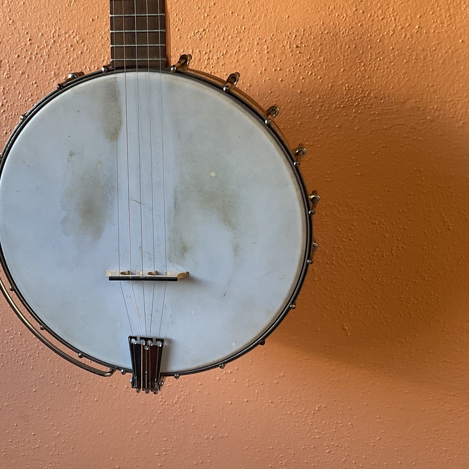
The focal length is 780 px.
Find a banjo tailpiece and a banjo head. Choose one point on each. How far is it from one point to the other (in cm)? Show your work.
Banjo tailpiece: at (146, 363), depth ~ 71.3 cm
Banjo head: at (152, 218), depth ~ 69.7 cm
Difference in the image plane ~ 13.4 cm
Depth difference = 71.3 - 69.7 = 1.6 cm
Straight-line distance = sqrt(difference in the image plane**2 + depth difference**2) = sqrt(13.4**2 + 1.6**2) = 13.5 cm
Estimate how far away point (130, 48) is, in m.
0.67
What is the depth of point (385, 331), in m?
0.82
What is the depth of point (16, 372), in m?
0.91
